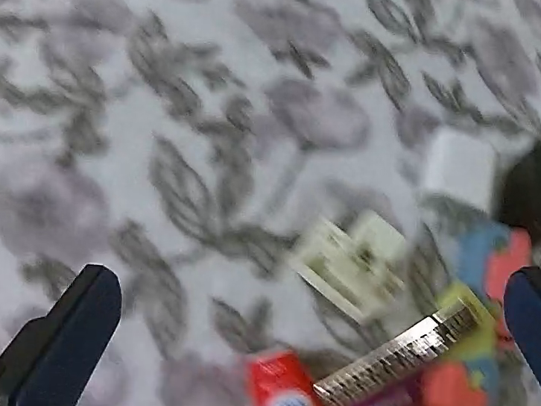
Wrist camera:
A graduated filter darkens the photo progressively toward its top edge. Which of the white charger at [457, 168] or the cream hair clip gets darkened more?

The white charger

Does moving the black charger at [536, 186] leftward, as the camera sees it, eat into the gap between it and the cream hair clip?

Yes

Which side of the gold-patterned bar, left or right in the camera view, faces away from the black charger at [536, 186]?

Left

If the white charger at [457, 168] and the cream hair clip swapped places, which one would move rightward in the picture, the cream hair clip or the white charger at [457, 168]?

The cream hair clip

